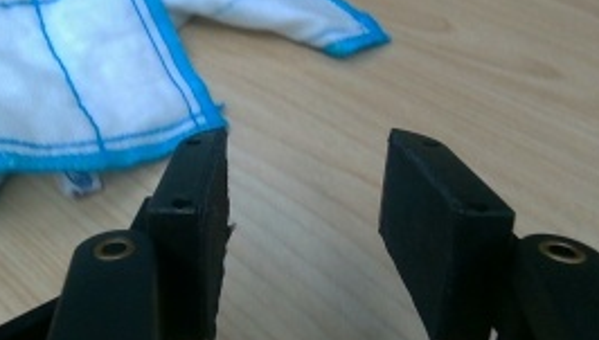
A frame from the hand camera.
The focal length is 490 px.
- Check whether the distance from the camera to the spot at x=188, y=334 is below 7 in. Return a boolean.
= true
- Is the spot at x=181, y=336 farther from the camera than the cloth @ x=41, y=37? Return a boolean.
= false
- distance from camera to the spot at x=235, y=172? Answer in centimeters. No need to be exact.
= 18
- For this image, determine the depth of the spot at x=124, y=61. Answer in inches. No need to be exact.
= 7
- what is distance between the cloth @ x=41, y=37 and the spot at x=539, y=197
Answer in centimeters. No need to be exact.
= 20
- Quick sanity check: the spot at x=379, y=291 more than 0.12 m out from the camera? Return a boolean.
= true
